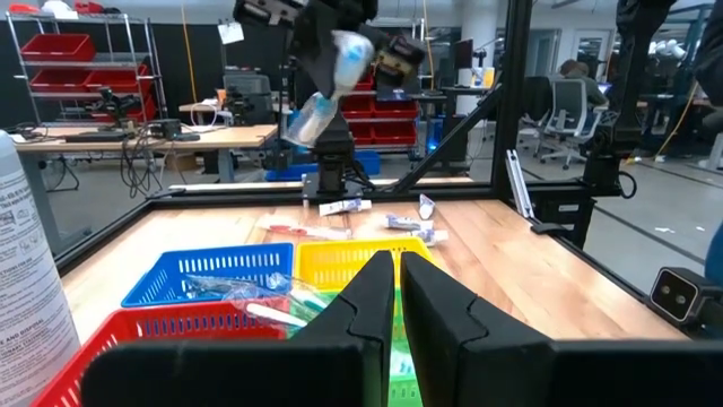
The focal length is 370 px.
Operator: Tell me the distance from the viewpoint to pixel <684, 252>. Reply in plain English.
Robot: That's 2.41 m.
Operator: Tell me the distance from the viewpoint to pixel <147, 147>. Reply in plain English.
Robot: That's 2.08 m.
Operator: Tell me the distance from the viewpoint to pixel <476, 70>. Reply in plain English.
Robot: That's 3.51 m.
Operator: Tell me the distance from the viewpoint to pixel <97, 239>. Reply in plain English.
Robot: That's 0.56 m.
